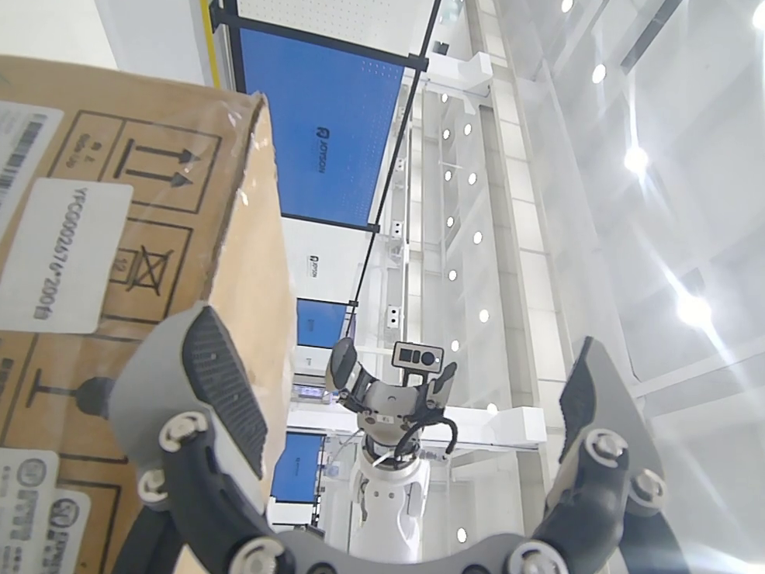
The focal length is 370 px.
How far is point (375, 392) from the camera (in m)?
0.40
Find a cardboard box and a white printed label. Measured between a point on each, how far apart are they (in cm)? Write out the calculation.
Cardboard box: pixel (110, 123), depth: about 12.1 cm
White printed label: pixel (55, 279), depth: about 10.2 cm
Gap across the image: about 5.6 cm
Depth gap = 12.1 - 10.2 = 1.9 cm
Total distance = sqrt(gap across the image^2 + depth gap^2) = sqrt(5.6^2 + 1.9^2) = 5.9 cm
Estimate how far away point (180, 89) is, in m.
0.13
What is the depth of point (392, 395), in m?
0.40
